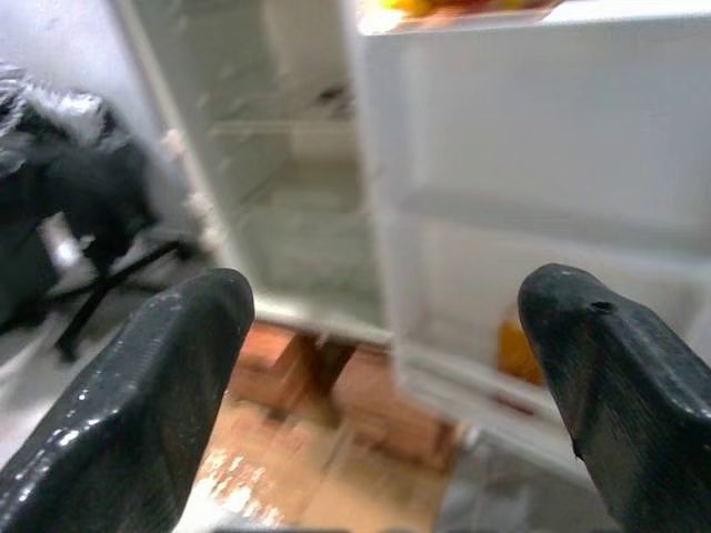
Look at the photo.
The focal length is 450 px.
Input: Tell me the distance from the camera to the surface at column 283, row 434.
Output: I'd estimate 1.012 m.
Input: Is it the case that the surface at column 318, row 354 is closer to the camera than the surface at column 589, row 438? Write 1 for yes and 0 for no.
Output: 0
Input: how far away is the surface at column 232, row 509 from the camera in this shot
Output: The camera is 0.900 m from the surface at column 232, row 509.
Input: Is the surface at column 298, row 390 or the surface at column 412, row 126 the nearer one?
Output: I'd say the surface at column 412, row 126.
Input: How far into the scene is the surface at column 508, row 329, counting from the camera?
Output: 0.529 m, roughly.
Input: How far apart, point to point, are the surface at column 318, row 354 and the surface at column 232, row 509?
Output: Approximately 0.351 m.
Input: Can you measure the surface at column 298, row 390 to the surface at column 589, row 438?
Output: My estimate is 0.891 m.
